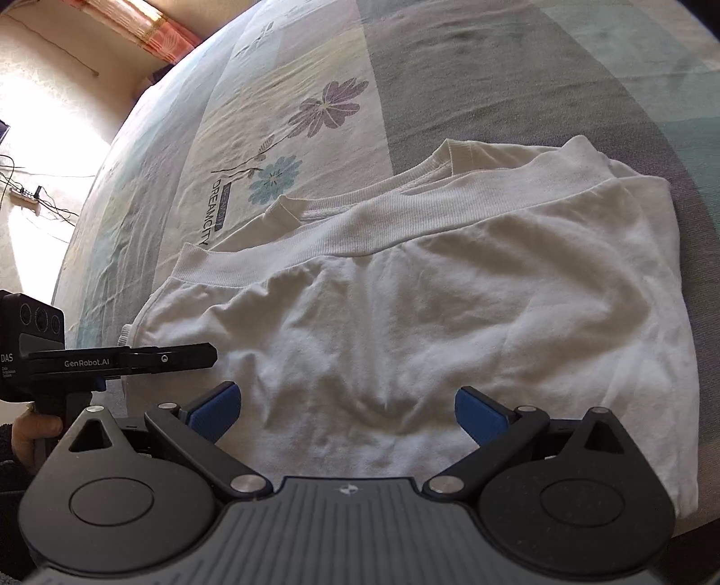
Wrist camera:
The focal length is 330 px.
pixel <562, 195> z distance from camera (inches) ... 6.6
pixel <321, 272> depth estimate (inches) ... 9.5
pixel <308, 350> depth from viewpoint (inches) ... 9.0
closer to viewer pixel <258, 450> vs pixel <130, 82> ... pixel <258, 450>
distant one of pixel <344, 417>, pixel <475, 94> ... pixel <475, 94>
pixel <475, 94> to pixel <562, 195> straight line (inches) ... 5.8
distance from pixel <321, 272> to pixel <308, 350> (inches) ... 2.2
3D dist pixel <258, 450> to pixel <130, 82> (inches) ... 114.2
